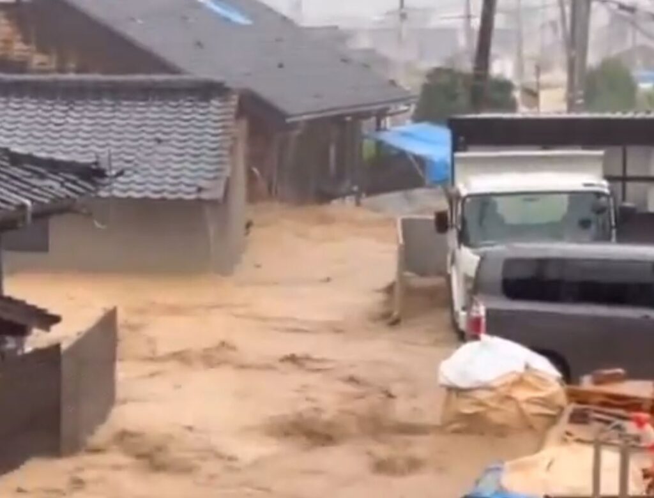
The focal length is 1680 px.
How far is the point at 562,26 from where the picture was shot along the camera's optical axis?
162 ft

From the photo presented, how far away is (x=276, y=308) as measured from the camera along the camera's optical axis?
1035 inches

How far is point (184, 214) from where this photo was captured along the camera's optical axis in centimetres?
2820

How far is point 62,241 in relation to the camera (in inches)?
1113

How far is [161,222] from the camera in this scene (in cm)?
2830

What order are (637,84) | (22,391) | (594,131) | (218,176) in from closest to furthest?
(22,391) → (594,131) → (218,176) → (637,84)

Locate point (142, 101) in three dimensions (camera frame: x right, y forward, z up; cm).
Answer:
(-331, 3006, 265)

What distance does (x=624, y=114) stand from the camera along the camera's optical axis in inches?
970

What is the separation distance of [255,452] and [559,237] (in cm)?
594

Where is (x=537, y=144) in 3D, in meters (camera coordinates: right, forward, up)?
(2.98, 23.72, 1.48)

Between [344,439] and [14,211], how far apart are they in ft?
15.0

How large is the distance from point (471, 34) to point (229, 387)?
55064 millimetres

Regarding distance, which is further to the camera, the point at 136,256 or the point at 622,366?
the point at 136,256

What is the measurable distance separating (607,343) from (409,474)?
2937 millimetres

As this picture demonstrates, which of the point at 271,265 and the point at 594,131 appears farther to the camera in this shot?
the point at 271,265

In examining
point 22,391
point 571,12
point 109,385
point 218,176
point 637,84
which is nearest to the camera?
point 22,391

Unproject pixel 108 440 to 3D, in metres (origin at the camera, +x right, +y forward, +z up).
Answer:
(-2.23, 17.16, -1.96)

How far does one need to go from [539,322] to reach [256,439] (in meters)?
3.22

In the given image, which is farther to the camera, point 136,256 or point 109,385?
point 136,256

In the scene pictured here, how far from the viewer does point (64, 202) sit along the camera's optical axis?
16172mm

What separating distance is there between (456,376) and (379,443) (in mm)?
1565

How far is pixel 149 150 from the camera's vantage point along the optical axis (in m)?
29.1

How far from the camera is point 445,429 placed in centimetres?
1658
